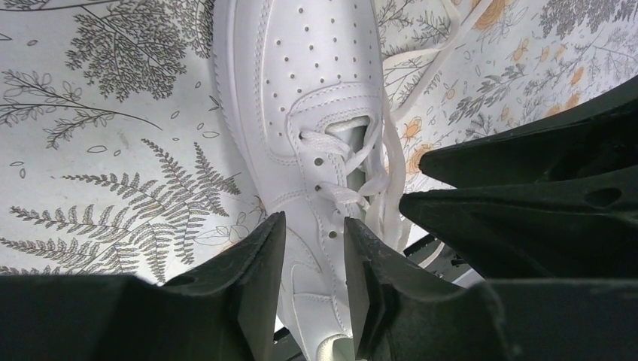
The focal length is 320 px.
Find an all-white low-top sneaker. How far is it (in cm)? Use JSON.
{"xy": [298, 53], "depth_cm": 13.7}
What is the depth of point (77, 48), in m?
0.148
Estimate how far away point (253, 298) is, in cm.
7.8
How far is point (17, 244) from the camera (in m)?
0.174
